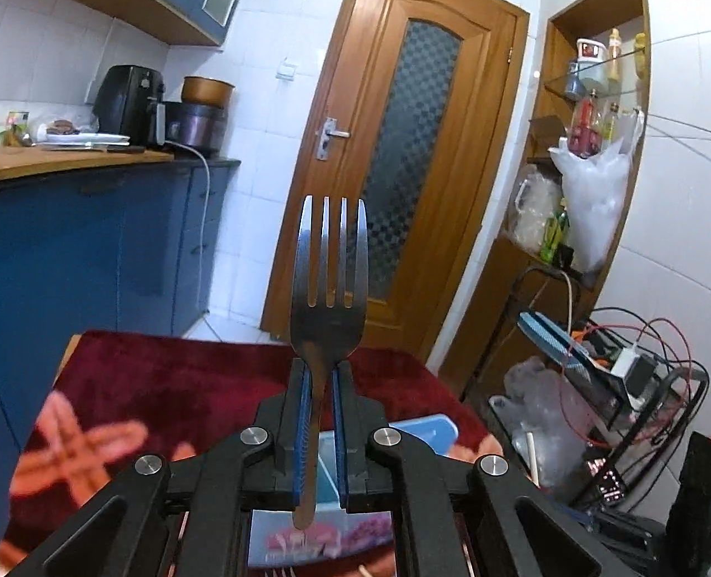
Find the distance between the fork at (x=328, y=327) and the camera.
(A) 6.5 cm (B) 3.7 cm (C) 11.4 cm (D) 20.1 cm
C

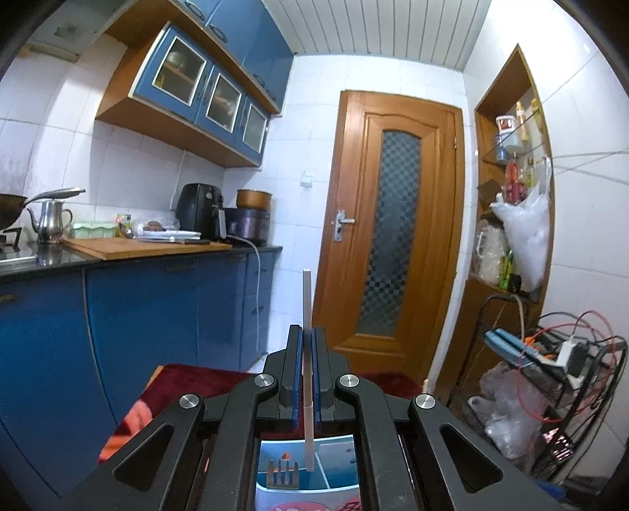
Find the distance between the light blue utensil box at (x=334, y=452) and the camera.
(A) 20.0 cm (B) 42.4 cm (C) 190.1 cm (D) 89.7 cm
A

